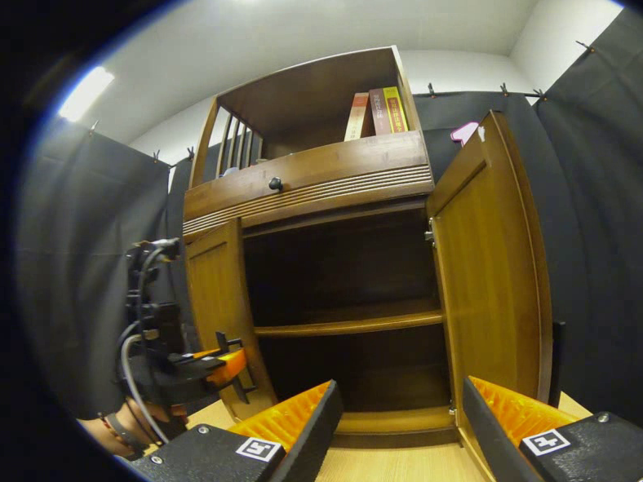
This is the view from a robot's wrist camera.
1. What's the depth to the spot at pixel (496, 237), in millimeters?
It's about 171mm away.
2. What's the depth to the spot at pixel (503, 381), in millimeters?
It's about 158mm away.
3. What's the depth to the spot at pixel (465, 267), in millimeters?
It's about 263mm away.
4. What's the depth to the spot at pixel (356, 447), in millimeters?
It's about 453mm away.
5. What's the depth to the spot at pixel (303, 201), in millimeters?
It's about 496mm away.
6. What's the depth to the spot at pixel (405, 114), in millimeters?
It's about 601mm away.
